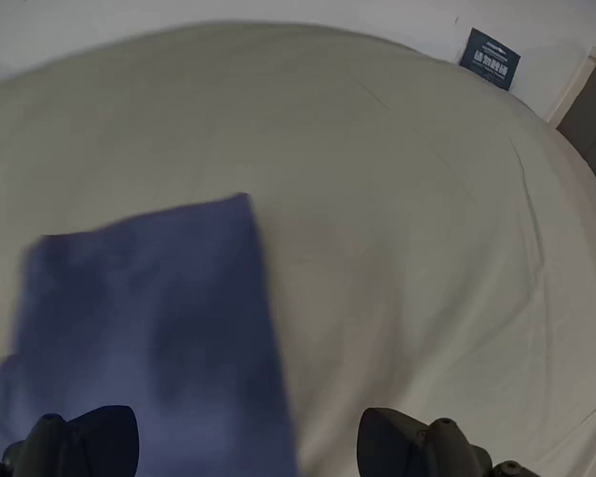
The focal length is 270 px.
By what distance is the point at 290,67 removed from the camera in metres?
0.28

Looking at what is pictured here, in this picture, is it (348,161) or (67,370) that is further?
(348,161)

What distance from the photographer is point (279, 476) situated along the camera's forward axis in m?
0.09

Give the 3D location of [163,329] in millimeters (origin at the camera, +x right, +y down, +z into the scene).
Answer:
(-64, 42, 113)

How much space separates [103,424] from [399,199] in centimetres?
21.2

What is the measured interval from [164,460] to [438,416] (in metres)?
0.15

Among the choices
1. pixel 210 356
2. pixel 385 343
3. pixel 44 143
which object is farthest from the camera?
pixel 44 143

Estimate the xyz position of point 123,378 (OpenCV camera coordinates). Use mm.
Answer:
(-82, 65, 97)

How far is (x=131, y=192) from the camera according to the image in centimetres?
15.6

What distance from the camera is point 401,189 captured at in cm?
19.8

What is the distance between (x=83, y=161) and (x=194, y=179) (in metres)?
0.10

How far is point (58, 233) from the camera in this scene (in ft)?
0.43

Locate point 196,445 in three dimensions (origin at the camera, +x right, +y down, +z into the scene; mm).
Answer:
(-43, 92, 90)

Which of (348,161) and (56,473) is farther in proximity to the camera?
(348,161)

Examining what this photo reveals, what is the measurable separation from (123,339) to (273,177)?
0.441ft

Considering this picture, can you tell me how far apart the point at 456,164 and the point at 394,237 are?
135 mm

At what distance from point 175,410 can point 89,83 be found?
366 millimetres

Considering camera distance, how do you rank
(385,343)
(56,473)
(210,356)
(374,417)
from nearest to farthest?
(56,473), (374,417), (210,356), (385,343)

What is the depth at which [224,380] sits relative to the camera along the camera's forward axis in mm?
107

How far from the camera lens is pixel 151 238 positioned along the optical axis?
0.14 meters

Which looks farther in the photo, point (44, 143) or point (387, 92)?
point (387, 92)

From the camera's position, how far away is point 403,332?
142mm

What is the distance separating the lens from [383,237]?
17.1cm
